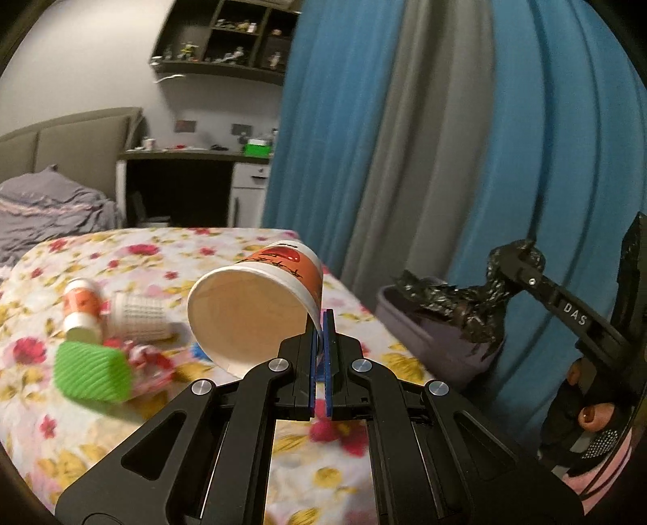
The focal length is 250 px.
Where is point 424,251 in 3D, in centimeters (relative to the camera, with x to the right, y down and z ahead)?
(24.5, -1.3, 54.4)

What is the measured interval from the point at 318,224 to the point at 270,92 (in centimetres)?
148.0

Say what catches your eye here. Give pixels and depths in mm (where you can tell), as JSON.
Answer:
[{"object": "white patterned cup", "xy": [138, 315], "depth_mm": 221}, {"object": "small orange cup", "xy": [81, 311]}, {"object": "wrapper", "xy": [457, 307], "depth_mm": 200}, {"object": "bin", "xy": [429, 343], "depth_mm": 323}, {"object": "floral tablecloth", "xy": [81, 424]}]

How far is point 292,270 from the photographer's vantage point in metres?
0.119

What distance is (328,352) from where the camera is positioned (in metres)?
0.089

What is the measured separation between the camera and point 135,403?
16.6cm

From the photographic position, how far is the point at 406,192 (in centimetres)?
56.0

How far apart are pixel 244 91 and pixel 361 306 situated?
188.9 cm

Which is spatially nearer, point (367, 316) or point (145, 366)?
point (145, 366)

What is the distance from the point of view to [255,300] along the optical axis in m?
0.147

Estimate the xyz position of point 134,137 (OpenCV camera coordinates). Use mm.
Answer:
(-1279, -827, 1179)

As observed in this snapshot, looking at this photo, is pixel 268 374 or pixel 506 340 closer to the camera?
pixel 268 374

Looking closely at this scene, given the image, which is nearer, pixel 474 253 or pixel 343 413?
pixel 343 413

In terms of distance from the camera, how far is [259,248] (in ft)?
1.898

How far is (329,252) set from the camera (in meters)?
0.774

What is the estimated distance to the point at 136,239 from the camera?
47.3 cm

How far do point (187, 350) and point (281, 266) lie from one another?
0.766 feet

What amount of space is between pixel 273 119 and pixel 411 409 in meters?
2.100
